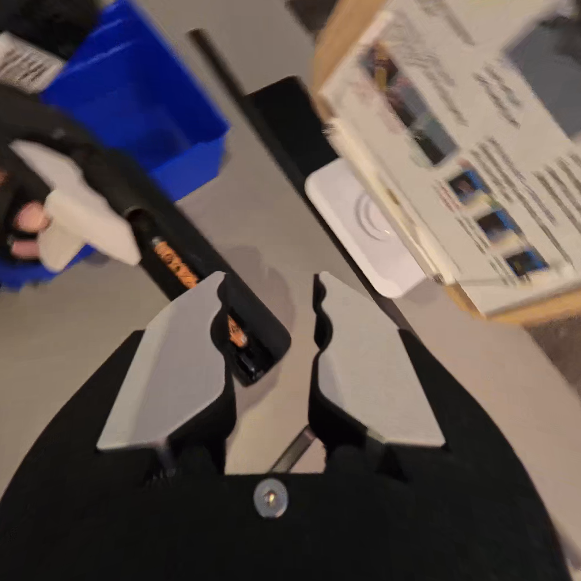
Less than 20 centimeters from the camera: is that where point (20, 426) is?
1) Yes 2) No
Answer: 2
Quick one: depth of the cardboard box near (456, 93)?
1) 24.4 centimeters 2) 47.4 centimeters
Answer: 1
What is the distance between the blue bin near (137, 101) and the remote near (260, 315), measured point to point?
1) 43.3 centimeters 2) 76.8 centimeters
Answer: 1
Is point (536, 348) set back farther from the camera than the remote near (260, 315)?
1) Yes 2) No
Answer: 1
From the camera's point of view, how much farther is the blue bin near (137, 101) than point (45, 494)?
1) 76.1 centimeters 2) 158.3 centimeters 3) 17.6 centimeters 4) 36.6 centimeters
Answer: 4
depth from camera for point (373, 115)
1) 29.0 centimeters 2) 14.8 centimeters 3) 3.8 centimeters 4) 7.5 centimeters
Answer: 1
